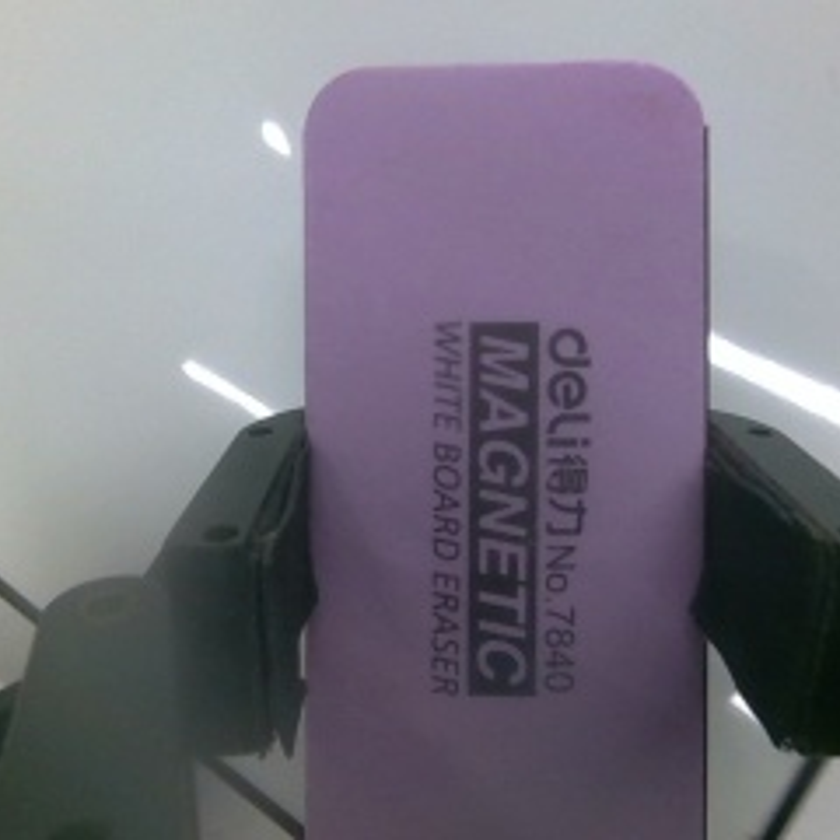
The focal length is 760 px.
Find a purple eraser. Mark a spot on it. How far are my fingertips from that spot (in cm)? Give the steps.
Where the fingertips would meet: at (492, 463), depth ≈ 11.2 cm
Purple eraser: at (509, 180), depth ≈ 8.1 cm
Forward = object depth - fingertip depth = 8.1 - 11.2 = -3.1 cm
Right of the fingertips ≈ -0.1 cm
Down from the fingertips ≈ -3.2 cm
Distance = √(forward² + right² + down²) = √((-3.1)² + (-0.1)² + (-3.2)²) = 4.5 cm
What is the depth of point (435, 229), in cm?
8.2
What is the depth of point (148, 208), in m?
0.167
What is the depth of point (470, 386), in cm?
8.3
